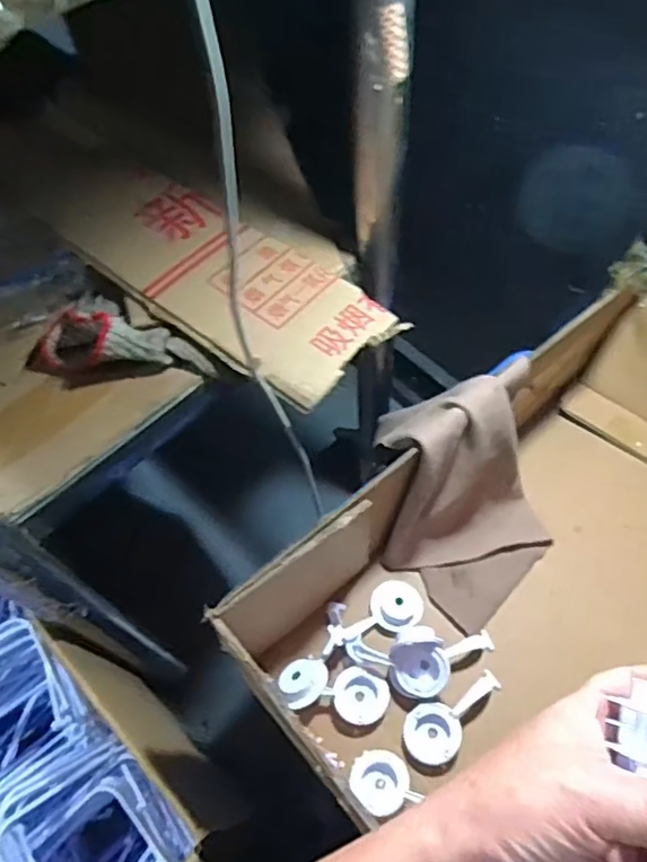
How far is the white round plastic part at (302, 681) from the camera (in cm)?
49.0
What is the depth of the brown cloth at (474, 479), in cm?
51.4
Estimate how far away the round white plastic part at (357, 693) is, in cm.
48.8
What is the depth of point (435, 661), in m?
0.470
